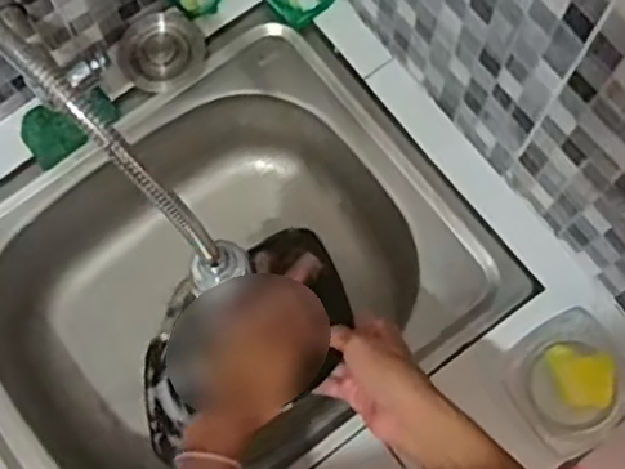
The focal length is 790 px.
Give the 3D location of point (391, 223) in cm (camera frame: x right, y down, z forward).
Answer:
(8.5, -1.1, 86.2)

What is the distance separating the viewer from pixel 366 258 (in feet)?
2.838

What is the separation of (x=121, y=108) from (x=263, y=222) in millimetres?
198

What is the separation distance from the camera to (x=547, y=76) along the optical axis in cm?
59.5

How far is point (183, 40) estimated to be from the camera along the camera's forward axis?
0.790 meters

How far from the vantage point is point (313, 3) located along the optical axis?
2.670ft

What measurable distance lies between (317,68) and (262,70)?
0.056 metres

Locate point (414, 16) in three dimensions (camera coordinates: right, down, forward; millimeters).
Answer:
(91, -195, 716)

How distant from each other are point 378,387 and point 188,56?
0.406 metres

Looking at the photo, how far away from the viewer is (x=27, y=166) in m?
0.783

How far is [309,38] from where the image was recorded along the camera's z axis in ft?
2.659

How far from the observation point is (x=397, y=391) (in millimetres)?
558

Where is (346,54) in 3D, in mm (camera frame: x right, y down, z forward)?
(34, -180, 803)

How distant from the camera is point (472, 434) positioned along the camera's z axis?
0.539 meters

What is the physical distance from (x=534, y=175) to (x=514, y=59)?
0.132 meters

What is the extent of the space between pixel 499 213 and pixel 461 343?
0.132 m

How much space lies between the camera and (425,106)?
2.576 feet
